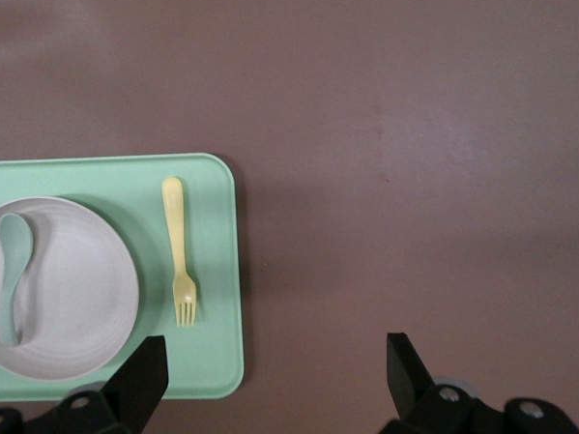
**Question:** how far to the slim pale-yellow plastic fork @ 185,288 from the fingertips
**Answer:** Roughly 0.27 m

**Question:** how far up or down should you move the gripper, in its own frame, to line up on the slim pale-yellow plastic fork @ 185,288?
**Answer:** 0.06 m down

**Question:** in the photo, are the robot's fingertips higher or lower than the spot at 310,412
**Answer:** Higher

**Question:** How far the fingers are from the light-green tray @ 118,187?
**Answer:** Roughly 0.31 m

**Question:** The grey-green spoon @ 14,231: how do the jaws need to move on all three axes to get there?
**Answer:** 0.29 m to the left, then 0.00 m up, then 0.23 m forward

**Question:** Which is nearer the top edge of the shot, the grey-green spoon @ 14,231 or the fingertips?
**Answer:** The grey-green spoon @ 14,231

